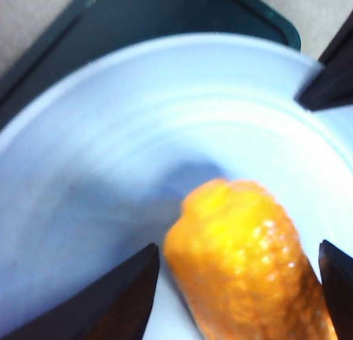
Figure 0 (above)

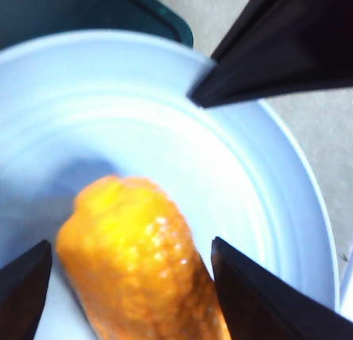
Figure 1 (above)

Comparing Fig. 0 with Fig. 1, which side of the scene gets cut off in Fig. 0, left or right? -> right
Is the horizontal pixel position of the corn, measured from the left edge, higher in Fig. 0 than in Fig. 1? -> yes
